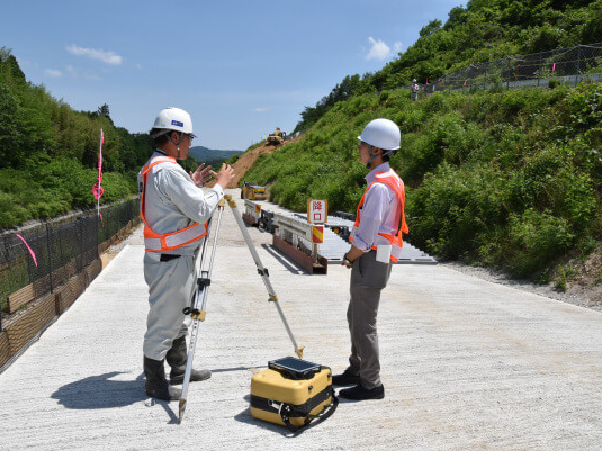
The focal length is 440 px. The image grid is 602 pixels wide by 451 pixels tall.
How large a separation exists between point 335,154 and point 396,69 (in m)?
39.7

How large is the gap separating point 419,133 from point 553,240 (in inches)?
483

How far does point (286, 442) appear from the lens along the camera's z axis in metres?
3.02

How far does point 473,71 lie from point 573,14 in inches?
1097

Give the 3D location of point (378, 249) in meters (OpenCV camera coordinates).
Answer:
(0.62, 0.19, 3.49)

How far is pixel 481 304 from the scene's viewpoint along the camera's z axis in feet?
24.2

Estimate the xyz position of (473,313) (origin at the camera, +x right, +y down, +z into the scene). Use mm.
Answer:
(2678, 1364, 6742)

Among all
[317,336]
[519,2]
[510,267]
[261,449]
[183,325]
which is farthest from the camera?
[519,2]

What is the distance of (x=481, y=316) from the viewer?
655 cm

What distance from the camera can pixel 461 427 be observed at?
10.7 feet

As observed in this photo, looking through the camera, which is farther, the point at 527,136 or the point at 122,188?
the point at 122,188

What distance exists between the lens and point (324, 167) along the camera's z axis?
1097 inches

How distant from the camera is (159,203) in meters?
3.46

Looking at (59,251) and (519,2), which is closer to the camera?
(59,251)

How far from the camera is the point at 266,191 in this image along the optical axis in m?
38.7

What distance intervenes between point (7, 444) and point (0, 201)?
30281 millimetres

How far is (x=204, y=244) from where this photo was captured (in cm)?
390

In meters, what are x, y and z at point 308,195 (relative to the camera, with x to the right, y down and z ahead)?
(0.48, -1.84, 26.42)

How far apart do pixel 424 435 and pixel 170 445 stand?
1791 millimetres

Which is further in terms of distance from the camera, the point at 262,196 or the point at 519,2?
the point at 519,2

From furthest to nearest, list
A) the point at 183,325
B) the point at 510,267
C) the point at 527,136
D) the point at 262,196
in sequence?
the point at 262,196
the point at 527,136
the point at 510,267
the point at 183,325

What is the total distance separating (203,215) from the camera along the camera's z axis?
333 centimetres

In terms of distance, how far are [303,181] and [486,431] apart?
25.7 meters
